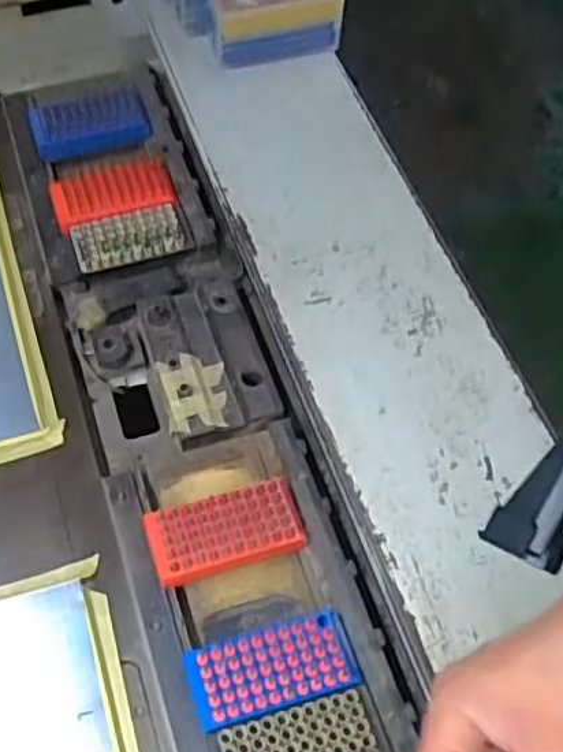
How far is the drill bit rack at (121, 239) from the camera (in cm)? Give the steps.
Endpoints: (74, 252), (182, 225)
Actual span ≈ 10.3 cm
Apparent span = √((182 − 74)² + (252 − 225)²) = 111 px
Focal length ≈ 790 px
Distance from the camera = focal length × actual span / apparent span = 790 × 10.3 / 111 = 73.3 cm
